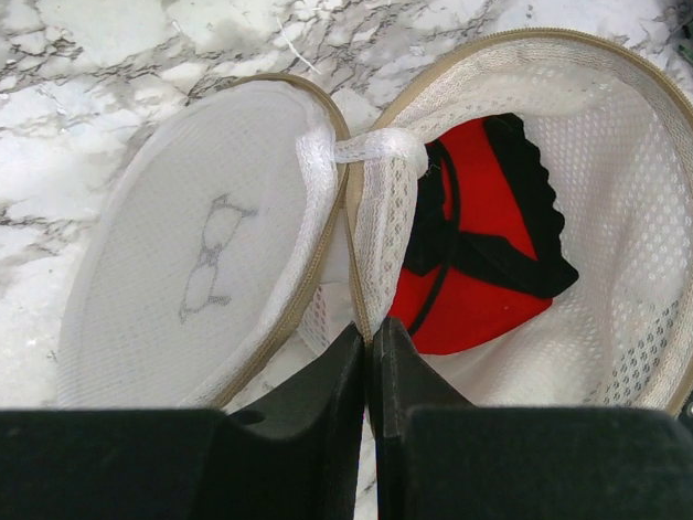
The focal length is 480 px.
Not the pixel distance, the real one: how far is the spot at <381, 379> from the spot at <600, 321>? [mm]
About 142 millimetres, straight-line.
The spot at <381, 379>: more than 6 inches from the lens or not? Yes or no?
no
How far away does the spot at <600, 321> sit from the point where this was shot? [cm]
Looks like 20 centimetres.
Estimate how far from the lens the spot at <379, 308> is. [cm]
Maybe 13 centimetres.
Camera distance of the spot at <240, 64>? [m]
Around 0.28 metres.
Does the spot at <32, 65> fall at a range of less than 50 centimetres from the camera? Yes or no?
yes
